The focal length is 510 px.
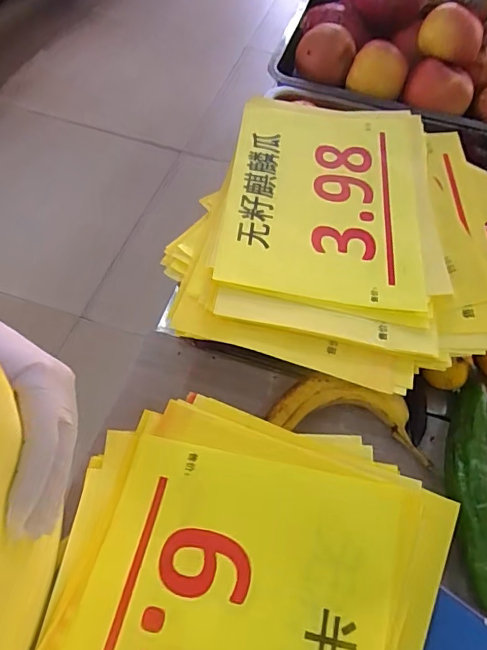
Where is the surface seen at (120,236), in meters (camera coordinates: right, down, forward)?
(-0.527, -0.381, 2.177)

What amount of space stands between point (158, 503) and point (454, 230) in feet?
1.385

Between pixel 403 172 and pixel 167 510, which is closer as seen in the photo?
pixel 167 510

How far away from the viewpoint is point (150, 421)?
432 mm

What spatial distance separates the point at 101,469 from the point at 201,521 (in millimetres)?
95

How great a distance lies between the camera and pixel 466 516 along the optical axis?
421mm

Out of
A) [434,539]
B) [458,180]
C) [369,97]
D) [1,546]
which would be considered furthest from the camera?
[369,97]

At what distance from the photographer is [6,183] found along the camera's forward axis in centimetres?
203.1

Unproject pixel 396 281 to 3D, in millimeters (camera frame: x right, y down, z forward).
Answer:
(154, -44, 505)

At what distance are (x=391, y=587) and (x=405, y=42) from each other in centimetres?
78.3

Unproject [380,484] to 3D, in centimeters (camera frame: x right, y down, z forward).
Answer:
(10.5, 12.1, 38.6)

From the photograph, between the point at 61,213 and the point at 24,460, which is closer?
the point at 24,460

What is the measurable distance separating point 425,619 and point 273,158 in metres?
0.475

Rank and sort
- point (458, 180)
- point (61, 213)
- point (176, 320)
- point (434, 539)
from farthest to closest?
point (61, 213) → point (458, 180) → point (176, 320) → point (434, 539)

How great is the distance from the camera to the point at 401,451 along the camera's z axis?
1.582 feet

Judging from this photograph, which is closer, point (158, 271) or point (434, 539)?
point (434, 539)

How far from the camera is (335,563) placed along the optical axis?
37.1 centimetres

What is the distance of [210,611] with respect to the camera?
0.365 m

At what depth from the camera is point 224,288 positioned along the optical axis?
0.487m

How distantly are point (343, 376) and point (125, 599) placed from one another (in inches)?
9.68

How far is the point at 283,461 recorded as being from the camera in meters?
0.405

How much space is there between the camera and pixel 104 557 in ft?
1.257

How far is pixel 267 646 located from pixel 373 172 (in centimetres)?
48.5
